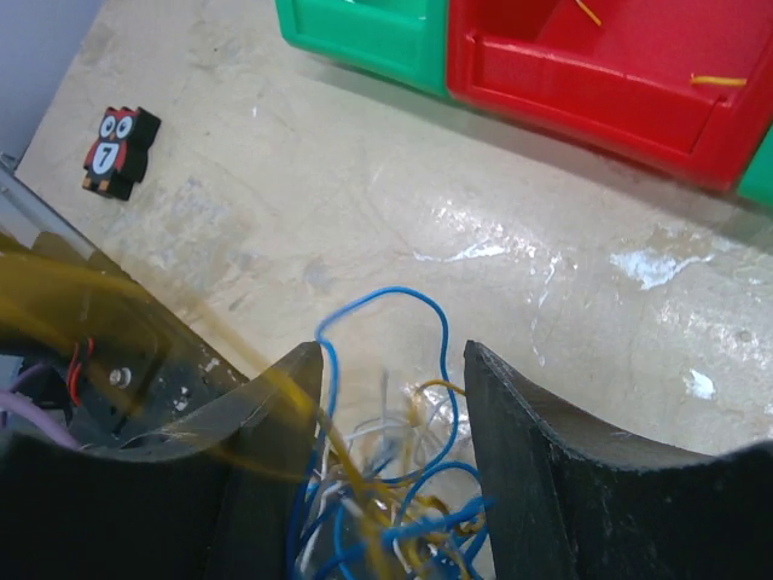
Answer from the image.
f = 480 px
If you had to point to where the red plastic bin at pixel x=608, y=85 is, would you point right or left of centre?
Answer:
right
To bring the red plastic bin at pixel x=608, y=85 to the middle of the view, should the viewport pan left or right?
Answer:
right
